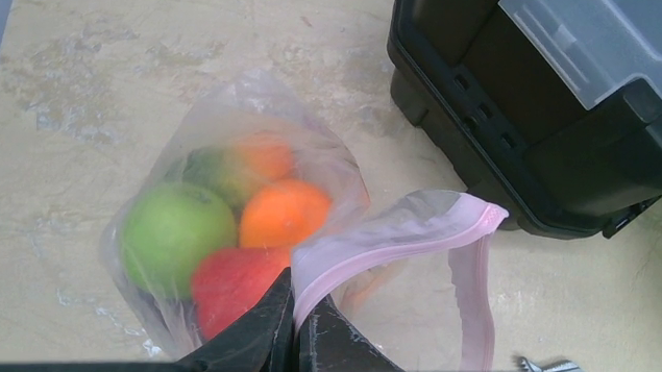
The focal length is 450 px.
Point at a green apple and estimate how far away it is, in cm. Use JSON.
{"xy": [174, 232], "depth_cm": 28.6}
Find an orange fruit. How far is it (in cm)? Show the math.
Position in the image: (287, 213)
Endpoints: (242, 212), (327, 215)
Apparent size = √((327 − 242)² + (215 − 212)²) = 85 px
Real size ≈ 5.7 cm
Distance from the camera = focal length × real size ÷ apparent size = 450 × 5.7 ÷ 85 = 30.2 cm
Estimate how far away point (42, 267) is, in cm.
38.1
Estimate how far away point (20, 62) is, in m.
0.415
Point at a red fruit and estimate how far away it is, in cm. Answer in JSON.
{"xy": [229, 284], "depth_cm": 25.6}
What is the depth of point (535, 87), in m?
0.241
